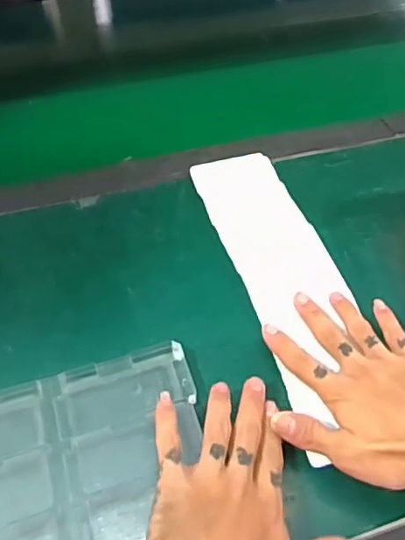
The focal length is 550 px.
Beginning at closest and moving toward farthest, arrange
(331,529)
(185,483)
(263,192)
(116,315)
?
(185,483), (331,529), (116,315), (263,192)

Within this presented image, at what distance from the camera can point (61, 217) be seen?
0.535 metres

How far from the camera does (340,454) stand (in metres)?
0.370

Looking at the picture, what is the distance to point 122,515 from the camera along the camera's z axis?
1.249 feet

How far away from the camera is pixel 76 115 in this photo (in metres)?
0.785

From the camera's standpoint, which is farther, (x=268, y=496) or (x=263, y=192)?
(x=263, y=192)

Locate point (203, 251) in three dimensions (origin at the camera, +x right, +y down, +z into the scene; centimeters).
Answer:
(0.1, -1.9, 51.0)

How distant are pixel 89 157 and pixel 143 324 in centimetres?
43.0

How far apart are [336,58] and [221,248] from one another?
1.551 feet

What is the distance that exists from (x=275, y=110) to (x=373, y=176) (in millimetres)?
298

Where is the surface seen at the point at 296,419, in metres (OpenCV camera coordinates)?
(0.064, 0.100, 0.390)

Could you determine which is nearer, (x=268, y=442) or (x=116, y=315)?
(x=268, y=442)

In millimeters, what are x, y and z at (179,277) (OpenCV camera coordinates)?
(-20, 4, 495)

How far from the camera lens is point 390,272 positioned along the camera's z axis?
1.676 ft

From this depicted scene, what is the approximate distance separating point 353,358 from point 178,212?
0.717 feet

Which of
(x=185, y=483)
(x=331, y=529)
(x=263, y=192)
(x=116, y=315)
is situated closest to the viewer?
(x=185, y=483)

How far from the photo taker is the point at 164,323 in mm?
464

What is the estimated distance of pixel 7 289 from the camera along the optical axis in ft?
1.595

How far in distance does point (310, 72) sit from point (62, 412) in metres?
0.633

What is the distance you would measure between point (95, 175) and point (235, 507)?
0.362 metres

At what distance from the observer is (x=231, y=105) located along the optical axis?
836mm

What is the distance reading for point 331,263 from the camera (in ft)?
1.619

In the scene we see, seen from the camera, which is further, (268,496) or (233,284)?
(233,284)
